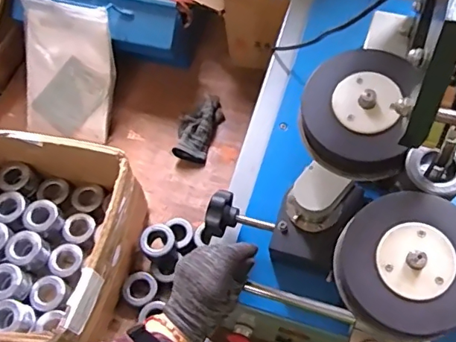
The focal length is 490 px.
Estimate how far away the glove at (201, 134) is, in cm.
102.1
